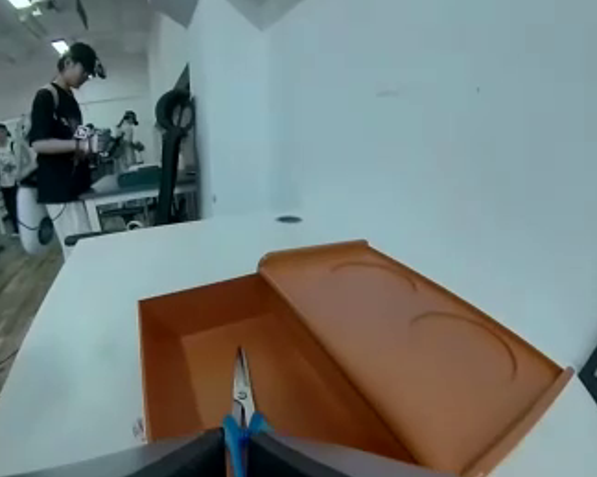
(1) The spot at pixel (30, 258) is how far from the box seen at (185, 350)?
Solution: 142.4 inches
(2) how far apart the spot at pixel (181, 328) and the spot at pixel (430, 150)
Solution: About 19.3 inches, straight-line.
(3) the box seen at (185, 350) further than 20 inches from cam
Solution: No.
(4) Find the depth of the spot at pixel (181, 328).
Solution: About 10.4 inches from the camera.
